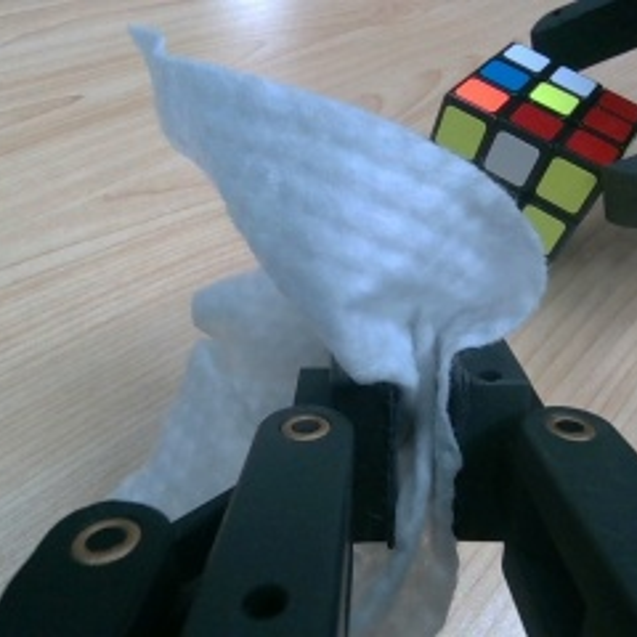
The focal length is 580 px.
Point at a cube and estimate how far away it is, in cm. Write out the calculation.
Location: (532, 120)
Opposite edges: (448, 91), (599, 185)
Size in the image = √((599 − 448)² + (185 − 91)²) = 178 px
Real size ≈ 5.5 cm
Distance from the camera = focal length × real size / size in the image = 580 × 5.5 / 178 = 17.9 cm
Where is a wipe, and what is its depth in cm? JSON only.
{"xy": [399, 280], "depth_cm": 8.8}
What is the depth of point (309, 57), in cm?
28.5
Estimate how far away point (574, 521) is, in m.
0.057
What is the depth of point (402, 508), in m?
0.086
